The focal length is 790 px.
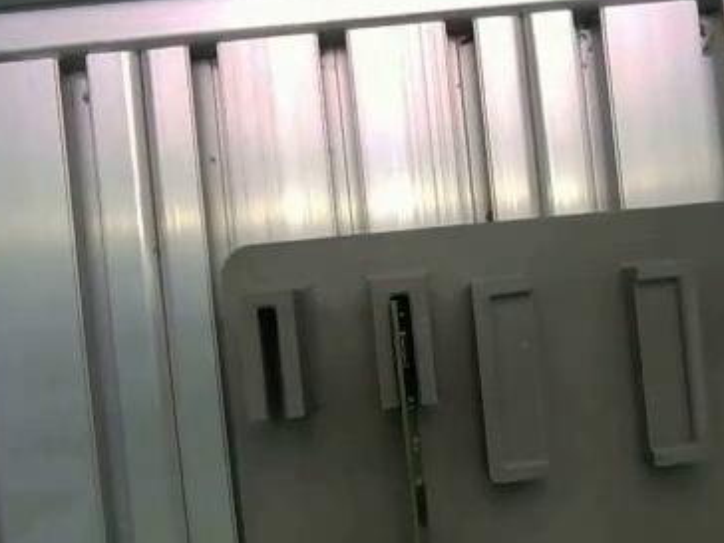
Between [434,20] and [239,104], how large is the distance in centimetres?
6.6

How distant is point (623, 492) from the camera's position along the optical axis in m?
0.228

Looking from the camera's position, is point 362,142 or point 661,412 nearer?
point 661,412

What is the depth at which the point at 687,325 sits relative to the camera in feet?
0.723

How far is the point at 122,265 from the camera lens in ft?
0.813

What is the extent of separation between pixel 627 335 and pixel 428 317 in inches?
2.52

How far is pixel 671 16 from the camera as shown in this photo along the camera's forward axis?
0.243m

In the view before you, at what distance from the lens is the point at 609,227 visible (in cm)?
23.2

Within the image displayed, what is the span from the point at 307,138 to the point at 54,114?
7.8 centimetres

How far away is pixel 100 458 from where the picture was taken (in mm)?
244

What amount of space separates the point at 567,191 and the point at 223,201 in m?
0.107

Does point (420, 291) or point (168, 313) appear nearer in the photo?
point (420, 291)

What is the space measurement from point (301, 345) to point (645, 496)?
0.367 ft

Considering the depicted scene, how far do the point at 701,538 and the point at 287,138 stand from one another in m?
0.175

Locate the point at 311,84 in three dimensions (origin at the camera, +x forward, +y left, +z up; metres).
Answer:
(0.248, 0.015, 0.058)

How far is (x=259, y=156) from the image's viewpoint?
247 millimetres

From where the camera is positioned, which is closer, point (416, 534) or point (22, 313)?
point (416, 534)

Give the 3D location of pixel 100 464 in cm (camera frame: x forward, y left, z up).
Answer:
(24.4, 8.0, -5.9)

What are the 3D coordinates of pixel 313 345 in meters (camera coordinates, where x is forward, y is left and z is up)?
(0.235, 0.014, -0.022)

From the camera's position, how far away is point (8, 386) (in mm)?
247

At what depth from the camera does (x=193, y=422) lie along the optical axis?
244 millimetres
